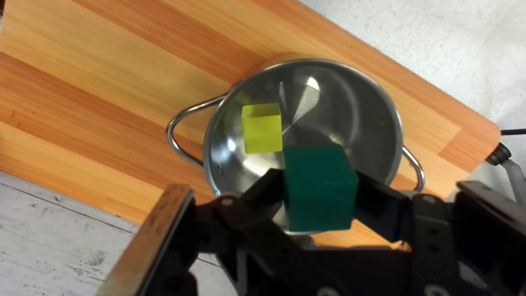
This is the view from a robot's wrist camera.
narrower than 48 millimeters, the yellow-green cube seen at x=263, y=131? Yes.
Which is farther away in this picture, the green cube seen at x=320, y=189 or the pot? The pot.
